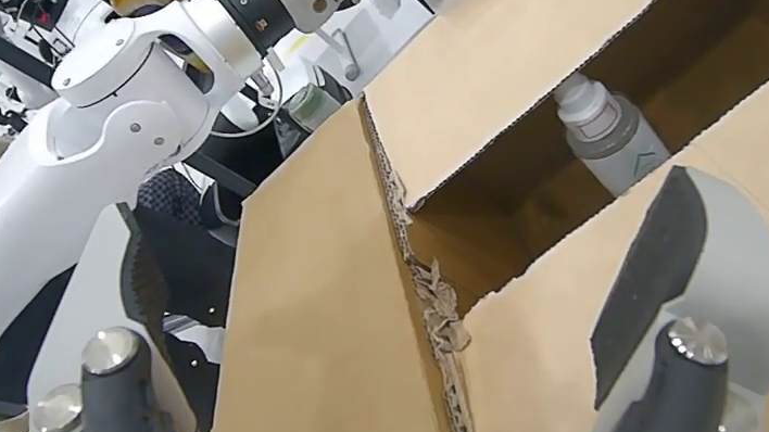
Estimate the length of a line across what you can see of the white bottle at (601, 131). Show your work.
True size ≈ 3.8 cm
Edges: (576, 154), (634, 104)
Size in pixels = √((634 - 576)² + (154 - 104)²) = 77 px
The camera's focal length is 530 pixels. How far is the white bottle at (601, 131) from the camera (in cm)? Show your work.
Distance from the camera = focal length · true size / size in pixels = 530 · 3.8 / 77 = 26.2 cm
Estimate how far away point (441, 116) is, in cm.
27.7
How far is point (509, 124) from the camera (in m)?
0.24
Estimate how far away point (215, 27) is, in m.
0.38
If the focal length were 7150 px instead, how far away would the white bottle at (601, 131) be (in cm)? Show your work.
Distance from the camera = focal length · true size / size in pixels = 7150 · 3.8 / 77 = 352.9 cm
